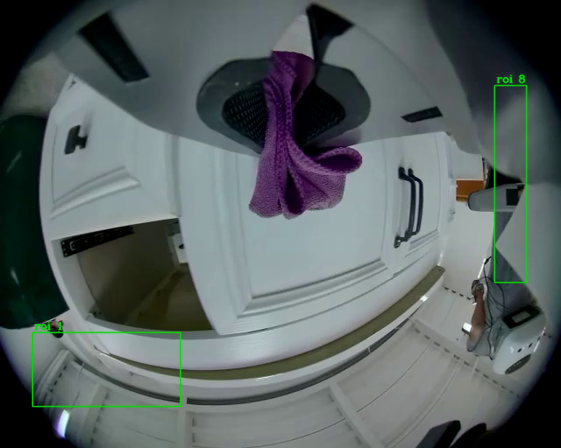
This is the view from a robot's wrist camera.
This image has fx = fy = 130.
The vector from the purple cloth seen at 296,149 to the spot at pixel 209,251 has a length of 104 mm.
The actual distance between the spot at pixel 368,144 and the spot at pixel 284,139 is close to 129 mm.
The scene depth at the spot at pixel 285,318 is 139 mm.
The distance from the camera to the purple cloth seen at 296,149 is 76 mm.
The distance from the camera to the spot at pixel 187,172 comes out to 90 mm.
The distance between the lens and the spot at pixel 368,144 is 131 mm.
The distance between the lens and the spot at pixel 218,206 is 103 mm.
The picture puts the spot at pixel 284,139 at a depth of 76 mm.
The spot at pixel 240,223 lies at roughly 112 mm from the camera.
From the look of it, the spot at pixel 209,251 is 106 mm from the camera.
